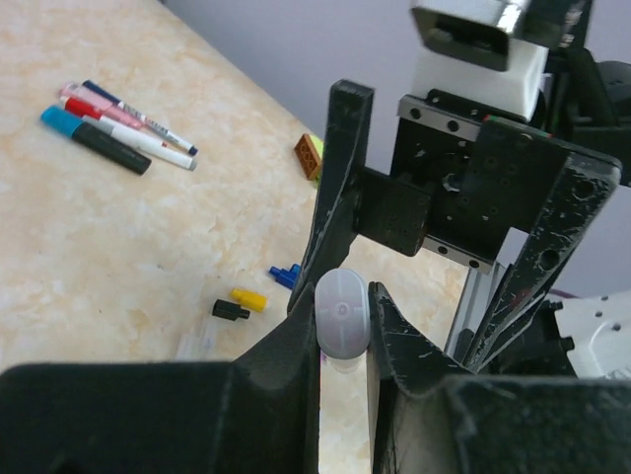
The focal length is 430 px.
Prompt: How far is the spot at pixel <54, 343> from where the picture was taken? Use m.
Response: ~0.329 metres

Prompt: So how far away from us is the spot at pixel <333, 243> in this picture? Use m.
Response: ~0.233 metres

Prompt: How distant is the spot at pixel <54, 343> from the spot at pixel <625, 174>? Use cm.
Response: ~40.4 centimetres

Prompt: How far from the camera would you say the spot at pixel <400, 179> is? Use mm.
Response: ~234 millimetres

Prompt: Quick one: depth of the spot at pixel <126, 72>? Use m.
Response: ~0.564 metres

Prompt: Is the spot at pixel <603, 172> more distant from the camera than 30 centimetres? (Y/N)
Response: N

